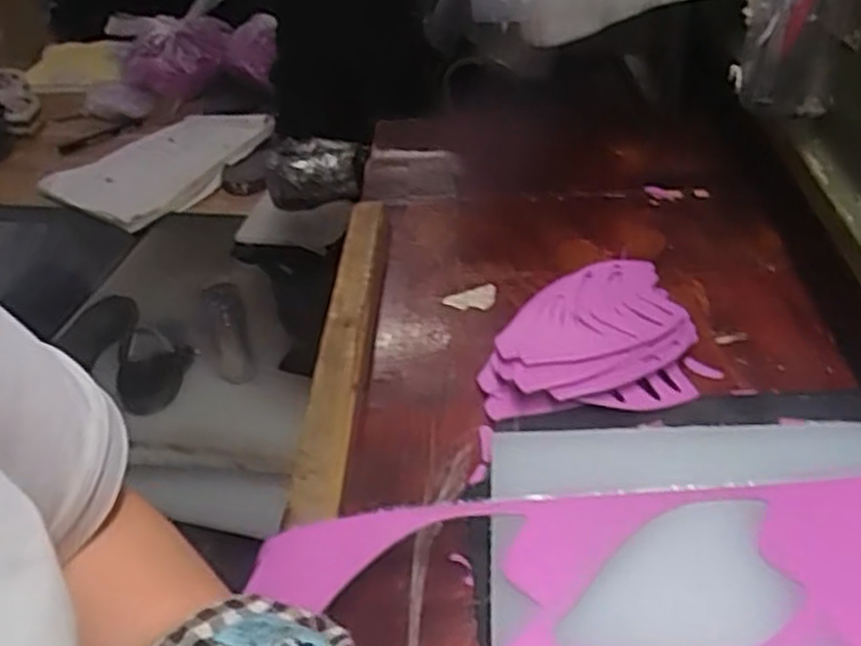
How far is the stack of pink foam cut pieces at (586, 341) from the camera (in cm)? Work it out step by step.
Opposite edges: (477, 384), (695, 386)
Real size ≈ 16.5 cm
Size in the image = sqrt((695 - 477)^2 + (386 - 384)^2) = 218 px
Focal length ≈ 790 px
Distance from the camera = focal length * real size / size in the image = 790 * 16.5 / 218 = 59.8 cm
